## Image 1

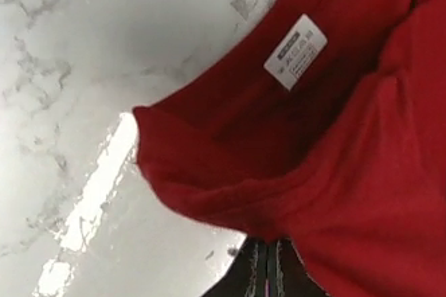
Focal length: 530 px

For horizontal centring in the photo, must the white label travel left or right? left
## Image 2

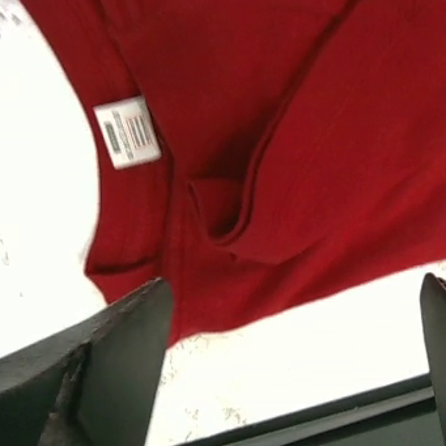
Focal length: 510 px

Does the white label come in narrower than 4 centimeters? Yes
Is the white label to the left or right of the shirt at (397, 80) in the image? left
